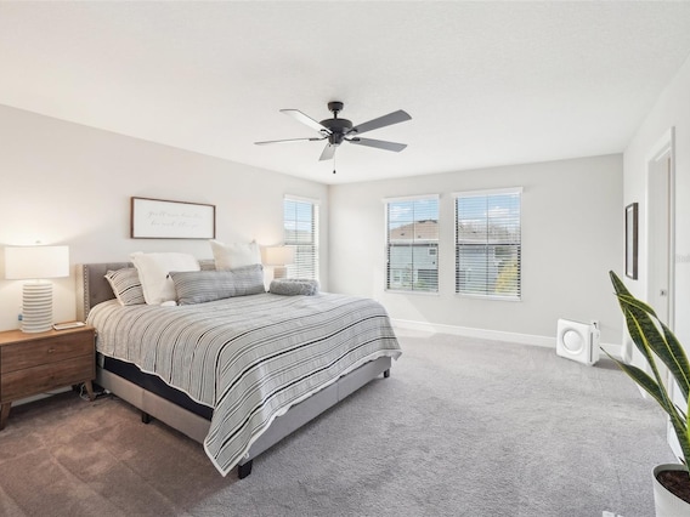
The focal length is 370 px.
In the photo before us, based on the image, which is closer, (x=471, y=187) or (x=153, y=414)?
(x=153, y=414)

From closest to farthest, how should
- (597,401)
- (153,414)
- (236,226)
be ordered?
(153,414) → (597,401) → (236,226)

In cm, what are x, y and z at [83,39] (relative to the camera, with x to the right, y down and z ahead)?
(-147, -123, 199)

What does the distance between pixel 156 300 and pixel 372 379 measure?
215cm

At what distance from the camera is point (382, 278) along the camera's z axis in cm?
625

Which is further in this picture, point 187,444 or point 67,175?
point 67,175

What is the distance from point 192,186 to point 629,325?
4298mm

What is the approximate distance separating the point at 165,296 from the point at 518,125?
145 inches

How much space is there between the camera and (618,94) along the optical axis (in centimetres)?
286

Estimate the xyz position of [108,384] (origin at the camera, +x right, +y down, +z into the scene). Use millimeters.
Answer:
(-1998, 1063, 3014)

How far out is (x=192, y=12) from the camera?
1.80 m

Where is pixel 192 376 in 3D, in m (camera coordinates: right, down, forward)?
(-0.94, 0.73, 2.23)

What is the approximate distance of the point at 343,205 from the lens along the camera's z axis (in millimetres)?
6575

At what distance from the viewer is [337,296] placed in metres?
3.77

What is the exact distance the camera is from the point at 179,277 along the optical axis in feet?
11.1

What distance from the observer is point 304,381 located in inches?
96.6

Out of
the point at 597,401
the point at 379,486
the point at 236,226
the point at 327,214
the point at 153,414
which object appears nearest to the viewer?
the point at 379,486

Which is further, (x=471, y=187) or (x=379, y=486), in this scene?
(x=471, y=187)

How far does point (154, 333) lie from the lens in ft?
8.47

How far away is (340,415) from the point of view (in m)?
2.87

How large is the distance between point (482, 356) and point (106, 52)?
15.0 ft

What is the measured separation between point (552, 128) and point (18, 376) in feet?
16.3

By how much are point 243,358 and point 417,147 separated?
3.12 meters
